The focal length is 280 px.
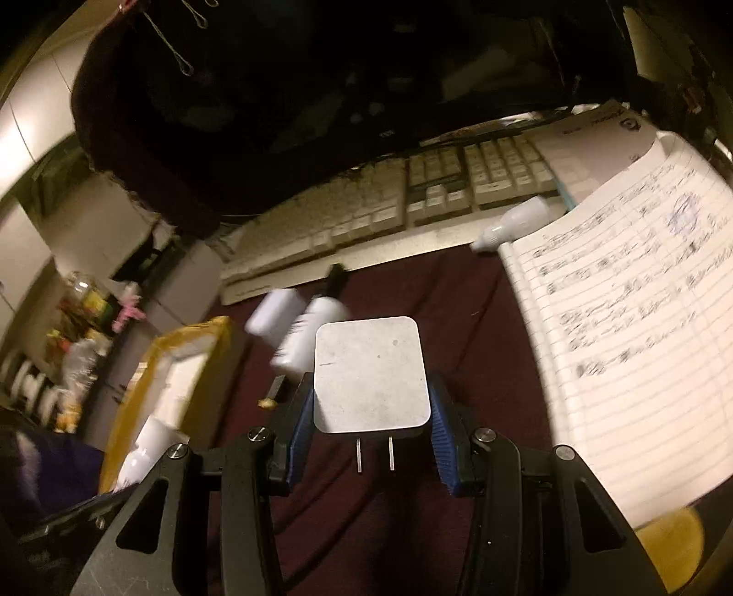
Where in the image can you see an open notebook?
(631, 312)

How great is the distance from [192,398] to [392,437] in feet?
0.605

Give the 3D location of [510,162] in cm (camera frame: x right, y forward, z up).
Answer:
(13.1, 21.1, 13.6)

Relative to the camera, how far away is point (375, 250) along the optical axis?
0.261m

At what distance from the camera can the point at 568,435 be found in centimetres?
9.3

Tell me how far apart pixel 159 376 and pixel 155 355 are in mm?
30

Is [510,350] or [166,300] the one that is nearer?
[510,350]

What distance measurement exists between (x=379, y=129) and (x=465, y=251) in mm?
204

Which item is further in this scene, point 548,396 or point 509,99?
point 509,99

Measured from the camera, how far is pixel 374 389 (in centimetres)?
10.6

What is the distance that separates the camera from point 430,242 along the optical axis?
0.759 ft

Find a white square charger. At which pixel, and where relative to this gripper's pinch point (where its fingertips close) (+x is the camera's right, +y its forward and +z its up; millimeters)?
(371, 374), offset (0, -19, 11)

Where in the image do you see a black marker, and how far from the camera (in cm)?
(334, 279), 25.1 cm

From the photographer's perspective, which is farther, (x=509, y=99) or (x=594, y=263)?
(x=509, y=99)

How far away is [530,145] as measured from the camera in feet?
0.680

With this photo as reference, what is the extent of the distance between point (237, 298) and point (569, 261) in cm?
37.0

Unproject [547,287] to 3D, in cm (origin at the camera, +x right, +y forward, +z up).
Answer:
(10.6, 14.2, 1.3)

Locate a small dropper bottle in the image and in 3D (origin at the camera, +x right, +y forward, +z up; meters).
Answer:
(512, 225), at (0.103, 0.175, 0.060)

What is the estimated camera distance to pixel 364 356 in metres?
0.115

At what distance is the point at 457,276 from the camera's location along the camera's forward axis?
19.4cm

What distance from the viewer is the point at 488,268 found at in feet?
0.602
